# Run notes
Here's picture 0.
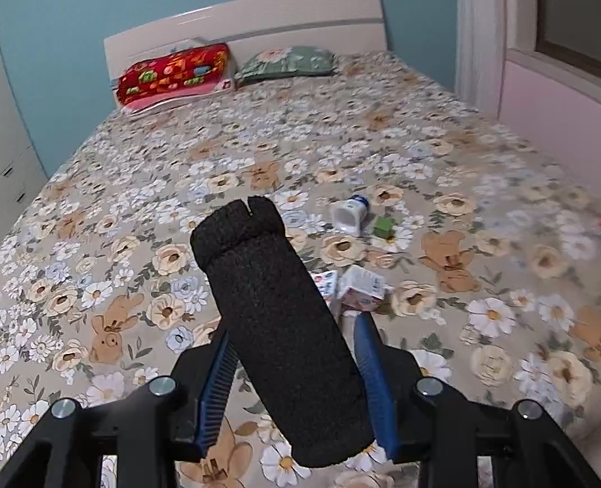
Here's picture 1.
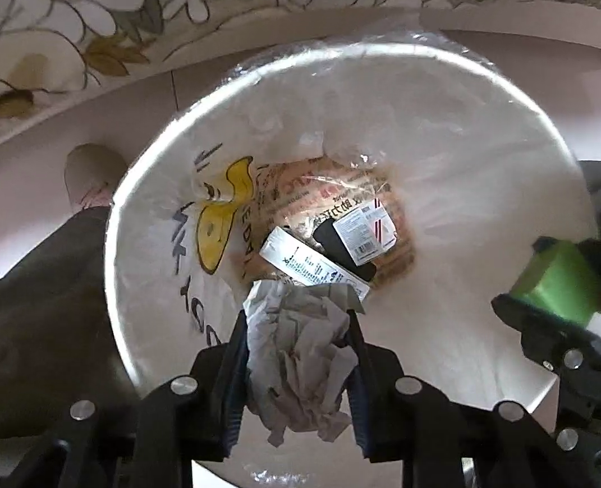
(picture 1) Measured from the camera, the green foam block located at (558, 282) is 10.5 cm away.
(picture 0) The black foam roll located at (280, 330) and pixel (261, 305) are 0.9 cm apart.
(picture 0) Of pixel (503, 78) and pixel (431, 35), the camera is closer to pixel (503, 78).
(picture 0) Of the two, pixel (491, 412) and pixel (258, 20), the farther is pixel (258, 20).
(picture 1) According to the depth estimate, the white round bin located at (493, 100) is 13.3 cm from the camera.
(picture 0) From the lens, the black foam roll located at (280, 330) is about 9.4 cm away.
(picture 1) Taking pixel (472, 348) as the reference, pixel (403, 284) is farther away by 12.8 cm.
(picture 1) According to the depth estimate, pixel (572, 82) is 38.7 cm from the camera.
